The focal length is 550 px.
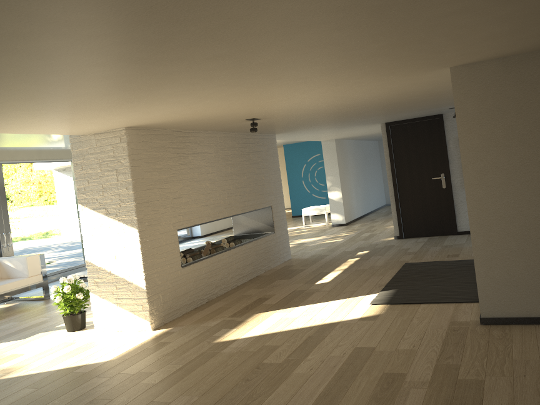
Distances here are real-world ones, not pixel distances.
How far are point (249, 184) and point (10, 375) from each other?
3954mm

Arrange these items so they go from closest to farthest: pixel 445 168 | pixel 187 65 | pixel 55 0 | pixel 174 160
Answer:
pixel 55 0
pixel 187 65
pixel 174 160
pixel 445 168

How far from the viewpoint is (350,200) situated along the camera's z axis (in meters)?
13.0

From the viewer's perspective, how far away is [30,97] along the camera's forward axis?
3204 millimetres

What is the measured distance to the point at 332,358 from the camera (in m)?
3.91

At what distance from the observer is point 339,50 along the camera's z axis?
9.94 feet

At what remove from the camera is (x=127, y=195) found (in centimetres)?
526

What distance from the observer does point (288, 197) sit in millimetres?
20738

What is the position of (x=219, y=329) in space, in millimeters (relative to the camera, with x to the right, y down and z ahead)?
(-462, 1146, 5062)

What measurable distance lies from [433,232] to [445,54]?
5883 mm

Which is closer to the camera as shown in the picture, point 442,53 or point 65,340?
point 442,53

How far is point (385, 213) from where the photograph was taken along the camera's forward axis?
14.2 m

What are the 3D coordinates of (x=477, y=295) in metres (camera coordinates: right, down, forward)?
(1.87, 0.83, 5.06)

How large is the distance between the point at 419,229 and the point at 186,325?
5.08m

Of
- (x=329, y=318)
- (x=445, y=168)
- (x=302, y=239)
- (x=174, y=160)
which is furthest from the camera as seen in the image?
(x=302, y=239)

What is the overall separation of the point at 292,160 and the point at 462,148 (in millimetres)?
12349

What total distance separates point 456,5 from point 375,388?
216 centimetres

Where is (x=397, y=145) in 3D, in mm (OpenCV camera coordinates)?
(2116, -938, 9182)

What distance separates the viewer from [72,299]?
5.62 metres

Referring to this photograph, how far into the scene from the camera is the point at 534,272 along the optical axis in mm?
4057

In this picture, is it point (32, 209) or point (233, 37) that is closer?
point (233, 37)

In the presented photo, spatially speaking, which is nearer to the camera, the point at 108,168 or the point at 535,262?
the point at 535,262

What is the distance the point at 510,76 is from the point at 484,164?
25.9 inches
